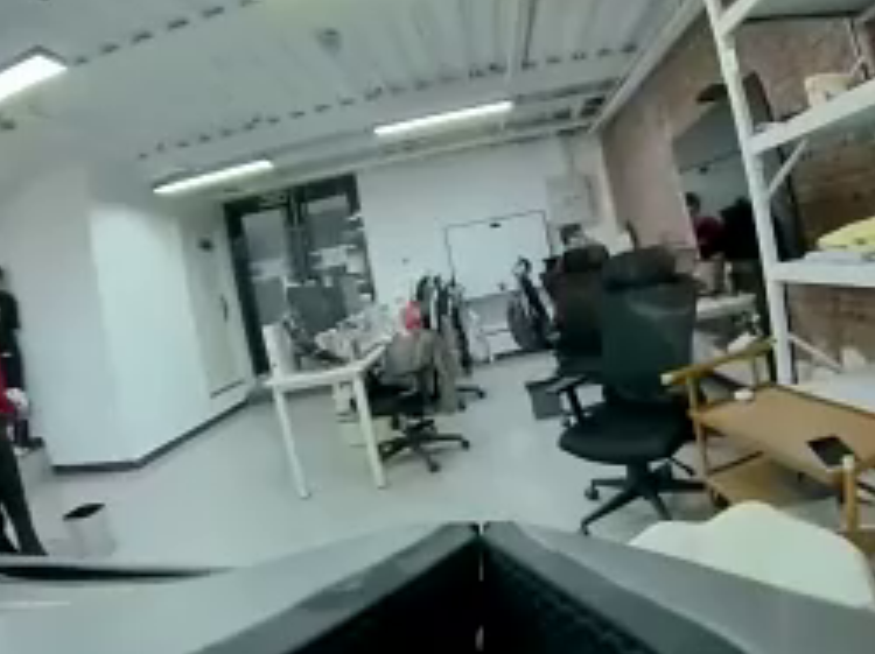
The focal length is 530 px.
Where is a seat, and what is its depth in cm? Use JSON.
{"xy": [635, 431], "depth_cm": 199.5}
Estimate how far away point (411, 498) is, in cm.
277.1
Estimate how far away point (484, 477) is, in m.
2.894
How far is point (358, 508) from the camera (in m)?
2.721
